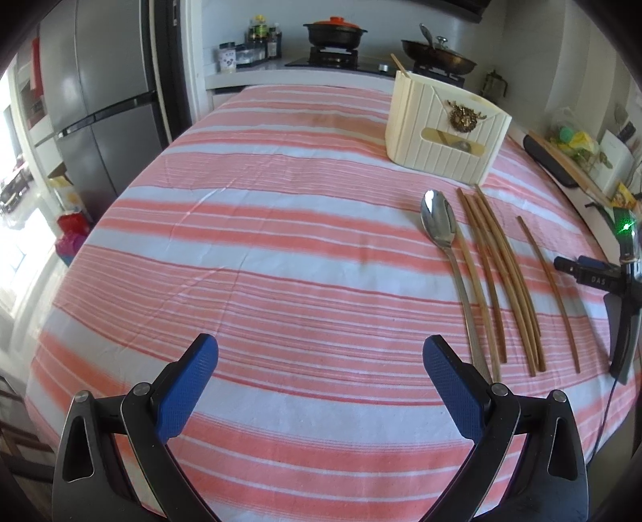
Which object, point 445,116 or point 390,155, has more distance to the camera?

Point 390,155.

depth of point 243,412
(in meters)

0.122 metres.

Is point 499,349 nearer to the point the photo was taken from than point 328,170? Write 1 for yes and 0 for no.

1

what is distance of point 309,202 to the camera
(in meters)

0.244 metres.

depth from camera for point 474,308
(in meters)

0.176 metres.

